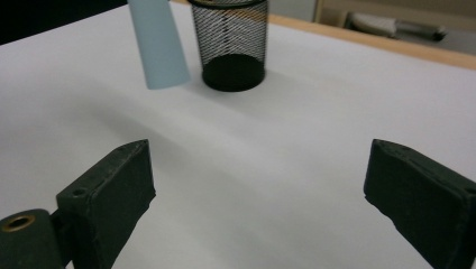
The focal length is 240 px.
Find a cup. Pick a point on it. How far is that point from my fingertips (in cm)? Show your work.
Where the fingertips would meet: at (256, 148), depth ~ 11.2 cm
Cup: at (230, 45), depth ~ 24.9 cm
Ahead = object depth - fingertip depth = 24.9 - 11.2 = 13.7 cm
Right of the fingertips ~ -1.6 cm
Down from the fingertips ~ -9.8 cm
Total distance = sqrt(ahead**2 + right**2 + down**2) = sqrt(13.7**2 + (-1.6)**2 + (-9.8)**2) = 16.9 cm
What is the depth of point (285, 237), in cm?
16.6
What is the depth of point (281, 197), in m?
0.19
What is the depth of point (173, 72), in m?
0.14
